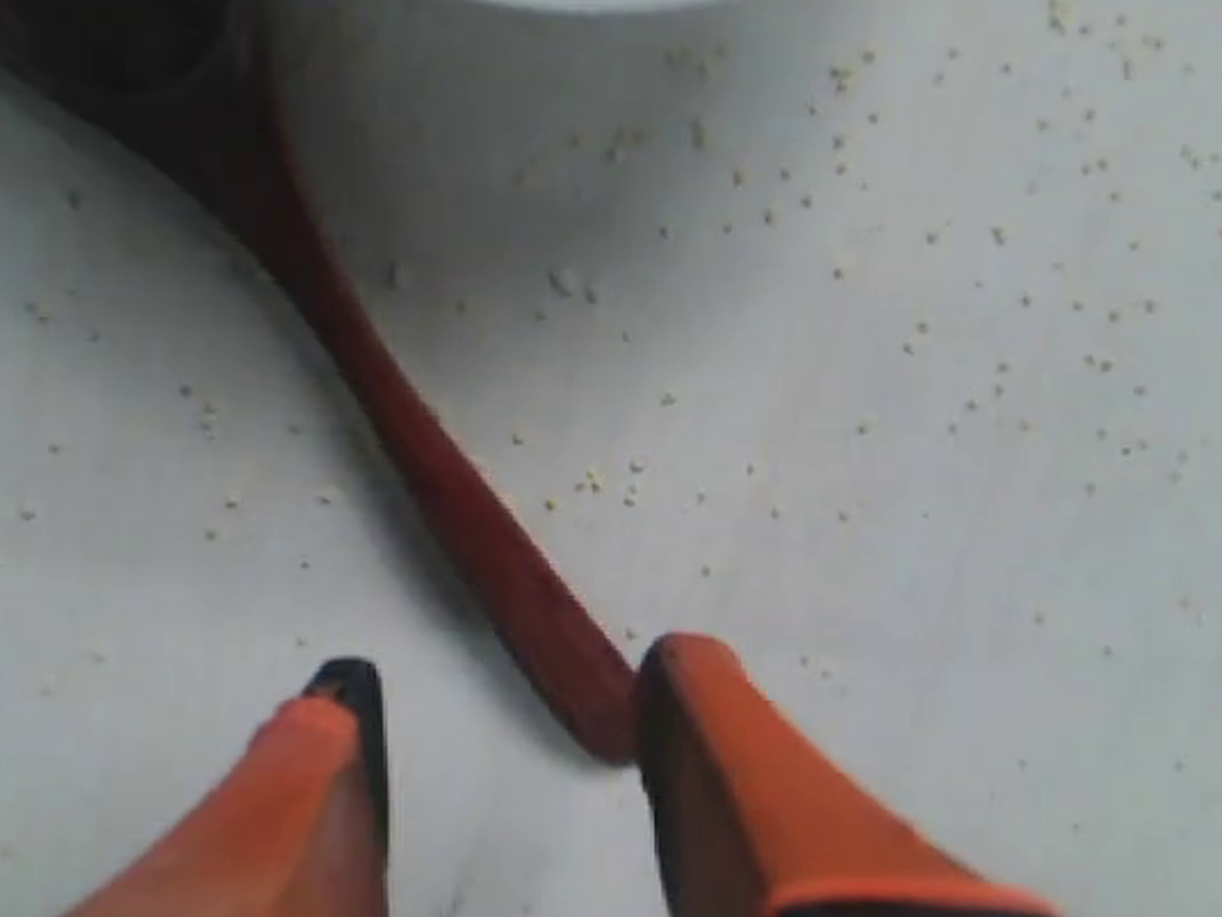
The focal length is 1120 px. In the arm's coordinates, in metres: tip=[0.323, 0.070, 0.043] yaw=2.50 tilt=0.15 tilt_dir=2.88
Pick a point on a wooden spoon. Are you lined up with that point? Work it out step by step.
Wooden spoon: at (135, 30)
Going straight down, the gripper lands at: (466, 555)
Gap right in the image: about -0.043 m
Gap up in the image: about 0.073 m
Image right, in the arm's axes = (cos(yaw), sin(yaw)) = (cos(2.50), sin(2.50)) = (-0.801, 0.598)
Image up, in the arm's axes = (-sin(yaw), cos(yaw)) = (-0.598, -0.801)
Move = gap right * image right + gap up * image up = -0.043 * (-0.801, 0.598) + 0.073 * (-0.598, -0.801) = (-0.009, -0.084) m
Target = tip + move = (0.323, 0.070) + (-0.009, -0.084) = (0.314, -0.014) m
Length of the move = sqrt((-0.009)^2 + (-0.084)^2) = 0.084 m
Lined up (within 0.02 m)? 0.084 >= 0.02, so no
